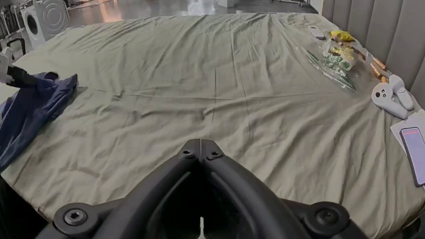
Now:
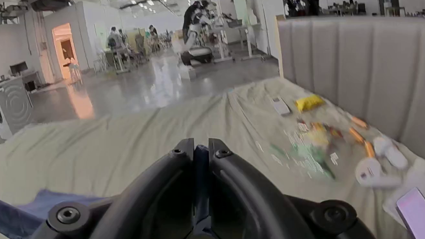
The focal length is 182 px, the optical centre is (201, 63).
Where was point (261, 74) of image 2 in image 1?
hidden
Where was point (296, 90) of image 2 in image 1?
[331, 26]
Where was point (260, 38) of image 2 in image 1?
out of view
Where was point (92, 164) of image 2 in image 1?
[143, 47]
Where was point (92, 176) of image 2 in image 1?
[144, 55]
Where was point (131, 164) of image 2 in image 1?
[182, 48]
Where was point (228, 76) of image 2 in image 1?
[265, 12]
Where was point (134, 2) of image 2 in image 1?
out of view
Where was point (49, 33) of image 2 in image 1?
out of view
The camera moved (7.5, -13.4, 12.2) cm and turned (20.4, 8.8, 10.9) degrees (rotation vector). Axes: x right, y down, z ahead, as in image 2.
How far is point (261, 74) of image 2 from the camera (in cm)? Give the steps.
Match in image 1: hidden, so can't triangulate
Estimated depth ≈ 262.9 cm
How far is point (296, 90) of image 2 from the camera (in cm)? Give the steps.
Match in image 1: (331, 26)
Lens distortion: too large to triangulate
Estimated depth ≈ 80.9 cm
